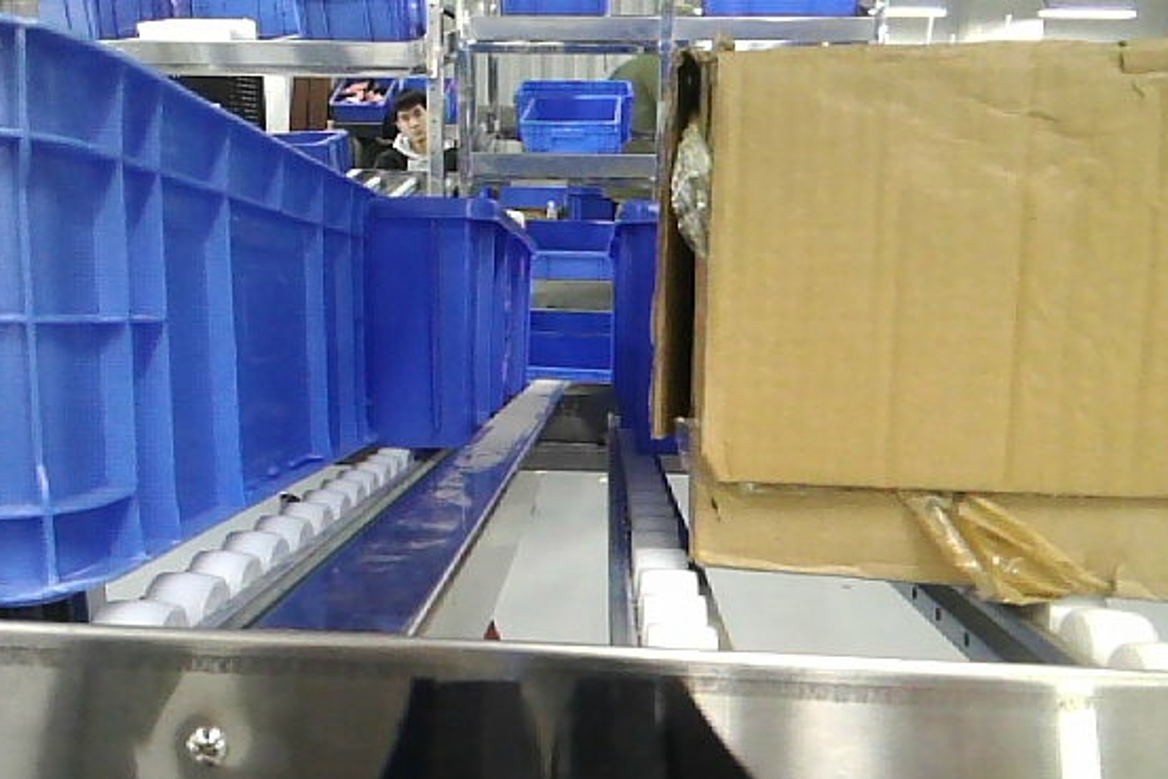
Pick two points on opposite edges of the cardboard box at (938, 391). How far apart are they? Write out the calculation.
Real size ≈ 18.6 cm
Edge pixels: (938, 47), (938, 579)
Size in the image = 579 - 47 = 532 px
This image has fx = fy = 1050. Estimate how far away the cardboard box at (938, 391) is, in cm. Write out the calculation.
Distance = focal length · real size / size in the image = 1050 · 18.6 / 532 = 36.7 cm
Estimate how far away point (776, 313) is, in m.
0.377
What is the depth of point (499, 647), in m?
0.245
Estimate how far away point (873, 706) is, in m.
0.228
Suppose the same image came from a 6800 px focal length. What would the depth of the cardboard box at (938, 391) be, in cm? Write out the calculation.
Distance = focal length · real size / size in the image = 6800 · 18.6 / 532 = 237.7 cm
